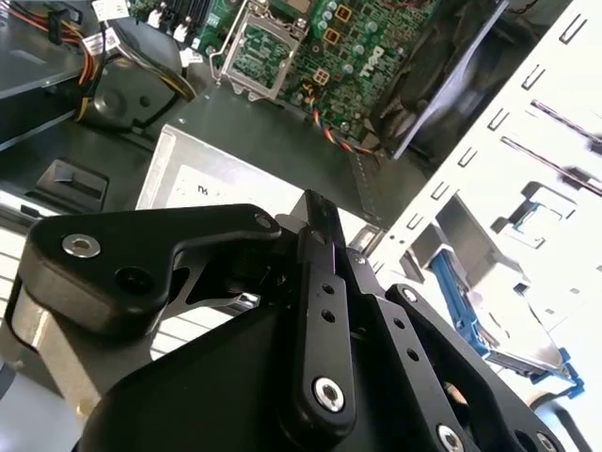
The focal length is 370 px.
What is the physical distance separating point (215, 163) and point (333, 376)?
0.167 meters

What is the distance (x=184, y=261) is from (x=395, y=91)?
22.0 cm

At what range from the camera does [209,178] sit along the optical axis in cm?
21.6

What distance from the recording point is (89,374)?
0.199ft

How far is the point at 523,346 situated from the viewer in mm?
311

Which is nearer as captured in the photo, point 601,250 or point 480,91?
point 480,91

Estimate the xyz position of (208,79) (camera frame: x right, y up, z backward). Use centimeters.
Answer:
(-8.2, 13.1, -33.2)

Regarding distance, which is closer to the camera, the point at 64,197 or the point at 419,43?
the point at 64,197

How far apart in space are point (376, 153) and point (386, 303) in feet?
0.839

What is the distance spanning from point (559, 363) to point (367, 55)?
30.9cm

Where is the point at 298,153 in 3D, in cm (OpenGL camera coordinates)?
(-0.1, 5.0, -26.3)

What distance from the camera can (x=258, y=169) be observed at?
213mm

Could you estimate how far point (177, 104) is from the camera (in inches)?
13.52

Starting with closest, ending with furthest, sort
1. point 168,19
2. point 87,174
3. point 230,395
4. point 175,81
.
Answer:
point 230,395, point 87,174, point 168,19, point 175,81

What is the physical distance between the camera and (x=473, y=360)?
0.095 metres

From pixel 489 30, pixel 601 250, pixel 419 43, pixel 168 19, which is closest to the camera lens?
pixel 489 30

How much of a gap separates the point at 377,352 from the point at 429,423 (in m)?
0.023

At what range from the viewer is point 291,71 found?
317 mm

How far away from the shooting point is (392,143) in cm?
21.3

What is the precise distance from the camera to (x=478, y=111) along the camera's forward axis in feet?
0.608

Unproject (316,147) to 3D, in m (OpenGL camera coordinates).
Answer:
(0.013, 0.062, -0.295)

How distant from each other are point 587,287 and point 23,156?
1.971ft

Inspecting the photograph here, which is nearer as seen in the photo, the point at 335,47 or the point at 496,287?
the point at 496,287
